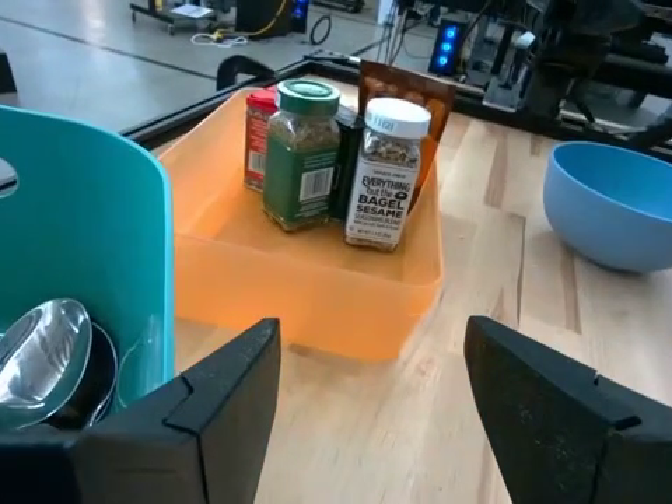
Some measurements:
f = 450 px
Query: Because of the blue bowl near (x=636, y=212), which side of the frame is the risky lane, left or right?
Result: Right.
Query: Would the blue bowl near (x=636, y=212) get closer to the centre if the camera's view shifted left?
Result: No.
